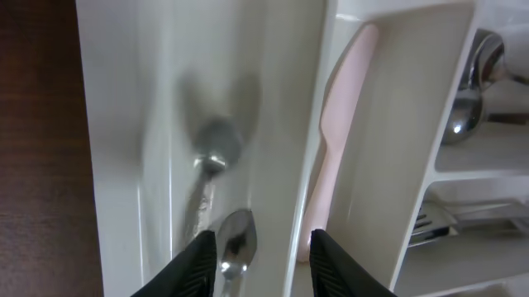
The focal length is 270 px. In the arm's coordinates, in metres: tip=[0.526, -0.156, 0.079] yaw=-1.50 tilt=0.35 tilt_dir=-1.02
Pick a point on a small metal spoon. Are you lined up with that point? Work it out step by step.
Small metal spoon: pixel (210, 157)
Going straight down, the gripper lands at: (224, 166)
Offset right in the image ≈ -0.009 m
Offset up in the image ≈ 0.007 m
Image right, in the arm's axes = (cos(yaw), sin(yaw)) = (cos(-1.50), sin(-1.50)) = (0.071, -0.997)
Image up, in the arm's axes = (-sin(yaw), cos(yaw)) = (0.997, 0.071)
Move = offset right × image right + offset up × image up = -0.009 × (0.071, -0.997) + 0.007 × (0.997, 0.071) = (0.006, 0.009) m
New position = tip + move = (0.526, -0.156) + (0.006, 0.009) = (0.532, -0.147) m
Length of the move = √(0.006² + 0.009²) = 0.011 m
Lined up (within 0.02 m)? 0.011 < 0.02, so yes
